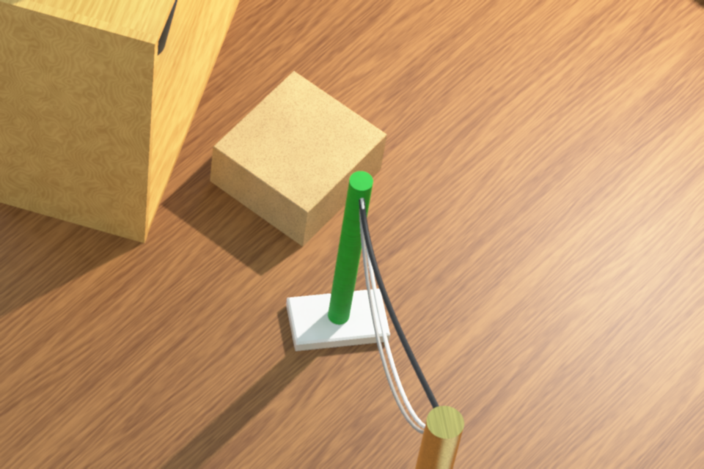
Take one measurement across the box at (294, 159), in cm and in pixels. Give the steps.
Actual size ≈ 13.7 cm
Endpoints: (257, 213), (336, 101)
Apparent size = √((336 − 257)² + (213 − 101)²) = 137 px
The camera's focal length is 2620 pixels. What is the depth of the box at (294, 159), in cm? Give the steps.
Depth = focal length × actual size ÷ apparent size = 2620 × 13.7 ÷ 137 = 262.0 cm
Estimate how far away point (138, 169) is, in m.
2.438
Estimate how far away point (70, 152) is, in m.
2.446
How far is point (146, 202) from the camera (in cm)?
247.7
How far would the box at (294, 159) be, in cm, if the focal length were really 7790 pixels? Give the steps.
Depth = focal length × actual size ÷ apparent size = 7790 × 13.7 ÷ 137 = 779.0 cm
